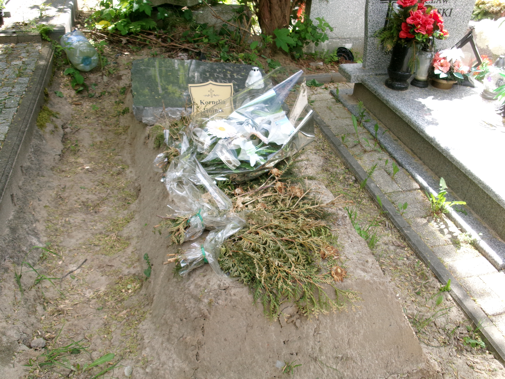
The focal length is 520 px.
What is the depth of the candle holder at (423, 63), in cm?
290.5
